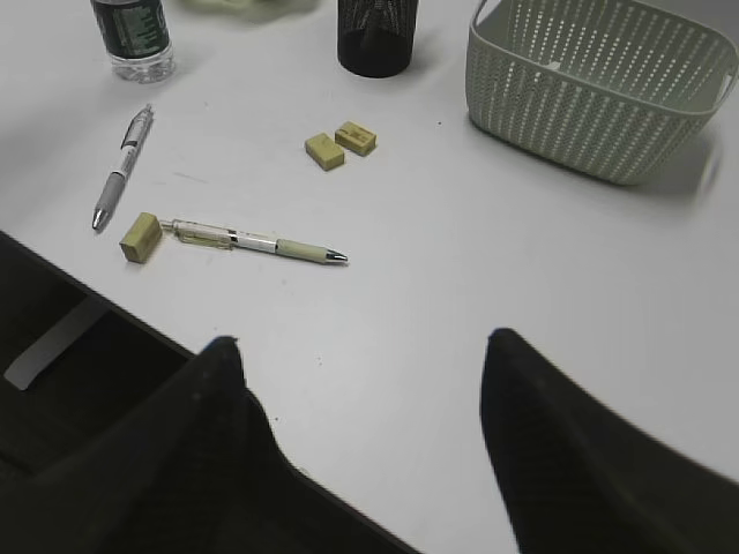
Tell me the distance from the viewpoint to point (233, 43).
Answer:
596 mm
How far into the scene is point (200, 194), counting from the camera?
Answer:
464 mm
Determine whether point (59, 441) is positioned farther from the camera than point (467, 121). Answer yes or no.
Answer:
Yes
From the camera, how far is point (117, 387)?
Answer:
1214 mm
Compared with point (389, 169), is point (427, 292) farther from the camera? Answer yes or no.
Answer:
No
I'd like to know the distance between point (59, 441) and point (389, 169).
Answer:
1012 mm
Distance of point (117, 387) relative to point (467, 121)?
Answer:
1010 mm
